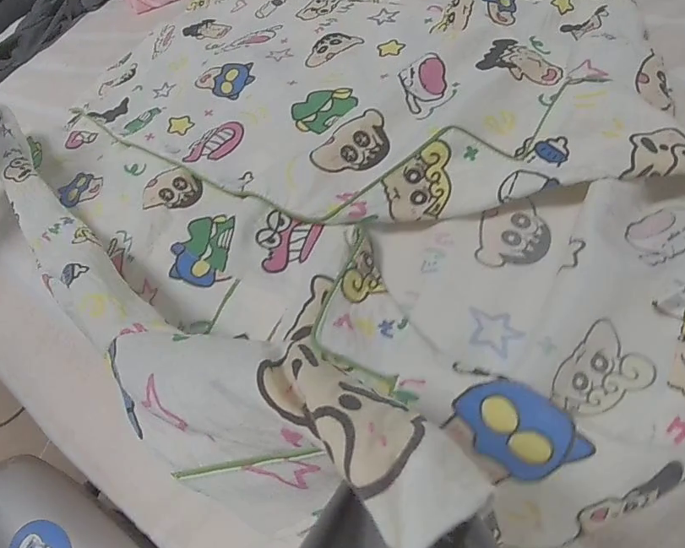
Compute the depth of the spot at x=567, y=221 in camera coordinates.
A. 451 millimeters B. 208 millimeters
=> B. 208 millimeters
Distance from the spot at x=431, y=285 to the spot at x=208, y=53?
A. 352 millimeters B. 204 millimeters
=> A. 352 millimeters
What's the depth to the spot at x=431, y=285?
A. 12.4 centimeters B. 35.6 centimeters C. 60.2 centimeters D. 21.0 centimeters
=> D. 21.0 centimeters
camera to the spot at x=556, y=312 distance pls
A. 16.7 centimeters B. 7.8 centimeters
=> A. 16.7 centimeters
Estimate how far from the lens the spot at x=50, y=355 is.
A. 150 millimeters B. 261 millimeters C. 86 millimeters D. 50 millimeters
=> B. 261 millimeters
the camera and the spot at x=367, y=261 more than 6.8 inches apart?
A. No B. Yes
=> B. Yes
